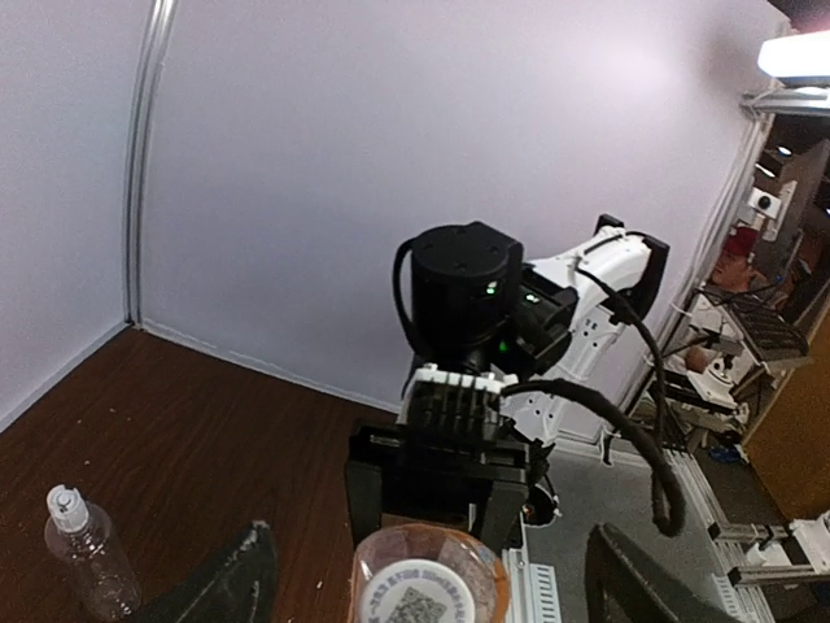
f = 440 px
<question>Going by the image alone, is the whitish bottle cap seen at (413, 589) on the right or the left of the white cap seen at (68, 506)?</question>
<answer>right</answer>
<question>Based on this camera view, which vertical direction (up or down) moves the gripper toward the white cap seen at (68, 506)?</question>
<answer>down</answer>
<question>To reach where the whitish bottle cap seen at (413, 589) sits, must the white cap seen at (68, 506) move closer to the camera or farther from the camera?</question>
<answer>closer</answer>
